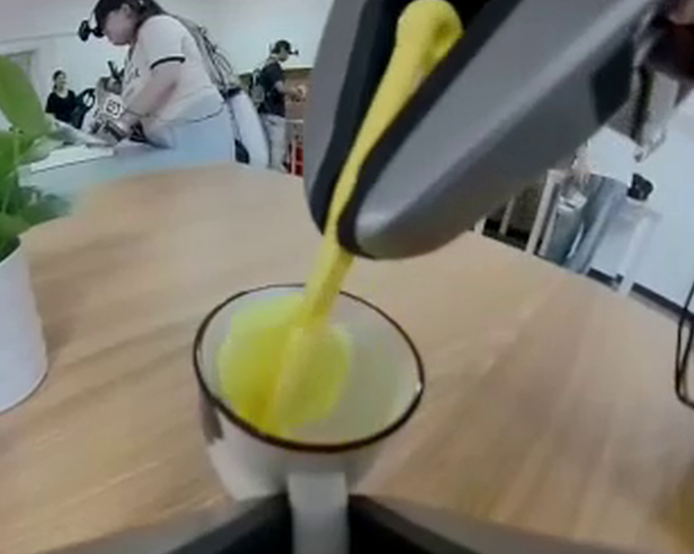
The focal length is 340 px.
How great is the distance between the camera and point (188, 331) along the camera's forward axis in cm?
26.7

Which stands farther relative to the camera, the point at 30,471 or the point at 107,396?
the point at 107,396

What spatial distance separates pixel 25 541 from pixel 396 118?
23.7cm

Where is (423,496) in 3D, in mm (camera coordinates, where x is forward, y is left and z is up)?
(164, -45, -120)

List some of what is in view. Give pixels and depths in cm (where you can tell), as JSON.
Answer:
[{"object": "yellow brush", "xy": [281, 365]}, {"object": "cup", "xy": [362, 403]}, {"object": "desk", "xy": [30, 460], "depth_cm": 13.5}]

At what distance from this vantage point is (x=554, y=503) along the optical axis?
6.49 inches

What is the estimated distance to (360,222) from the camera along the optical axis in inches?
3.07

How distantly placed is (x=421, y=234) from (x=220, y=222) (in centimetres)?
49.7

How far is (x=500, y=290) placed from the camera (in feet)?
1.362

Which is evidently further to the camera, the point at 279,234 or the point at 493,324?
the point at 279,234

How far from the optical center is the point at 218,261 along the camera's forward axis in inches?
15.51

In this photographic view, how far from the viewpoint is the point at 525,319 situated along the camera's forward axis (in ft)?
1.175

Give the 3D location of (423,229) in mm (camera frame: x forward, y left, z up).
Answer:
(78, -18, 11)

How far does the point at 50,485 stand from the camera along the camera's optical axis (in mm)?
126

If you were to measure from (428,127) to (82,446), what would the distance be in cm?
23.4

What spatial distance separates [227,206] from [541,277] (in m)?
0.530

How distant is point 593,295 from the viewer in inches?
17.68

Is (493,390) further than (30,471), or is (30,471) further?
(493,390)
